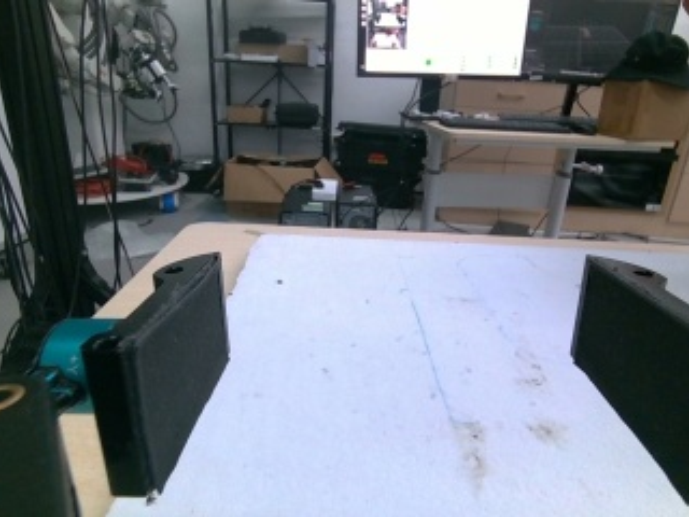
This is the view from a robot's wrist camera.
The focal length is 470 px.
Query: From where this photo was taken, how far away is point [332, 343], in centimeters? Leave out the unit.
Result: 28.8
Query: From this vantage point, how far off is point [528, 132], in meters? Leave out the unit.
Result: 1.546
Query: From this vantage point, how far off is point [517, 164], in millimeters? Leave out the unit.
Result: 2676
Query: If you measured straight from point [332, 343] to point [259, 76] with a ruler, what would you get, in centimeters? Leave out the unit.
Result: 334.8
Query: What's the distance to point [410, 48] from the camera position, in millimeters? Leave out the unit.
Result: 1674
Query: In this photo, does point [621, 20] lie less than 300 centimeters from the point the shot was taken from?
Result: yes
